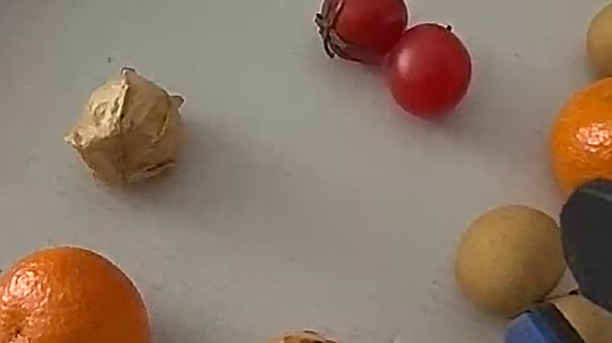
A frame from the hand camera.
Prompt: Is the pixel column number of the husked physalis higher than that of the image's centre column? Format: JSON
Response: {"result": "no"}

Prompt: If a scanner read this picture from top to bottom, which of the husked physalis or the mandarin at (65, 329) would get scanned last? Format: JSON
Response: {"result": "the mandarin"}

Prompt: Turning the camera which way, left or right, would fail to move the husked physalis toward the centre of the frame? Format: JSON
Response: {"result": "right"}

